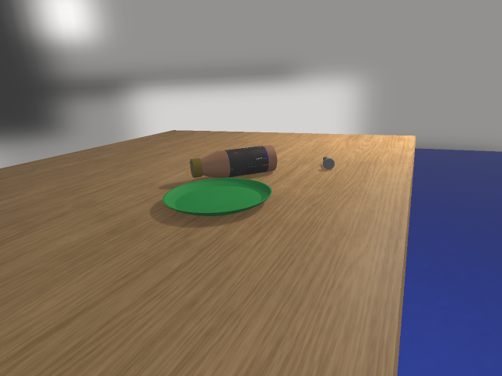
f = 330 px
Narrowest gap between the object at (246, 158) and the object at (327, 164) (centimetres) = 8
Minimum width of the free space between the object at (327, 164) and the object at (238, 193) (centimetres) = 14
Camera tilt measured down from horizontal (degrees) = 18
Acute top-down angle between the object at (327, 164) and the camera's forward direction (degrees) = 3
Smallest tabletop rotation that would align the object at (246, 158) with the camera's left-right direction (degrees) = 21
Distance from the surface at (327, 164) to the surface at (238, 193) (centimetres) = 19
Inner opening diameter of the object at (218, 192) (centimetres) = 14
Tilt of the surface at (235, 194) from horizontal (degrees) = 0
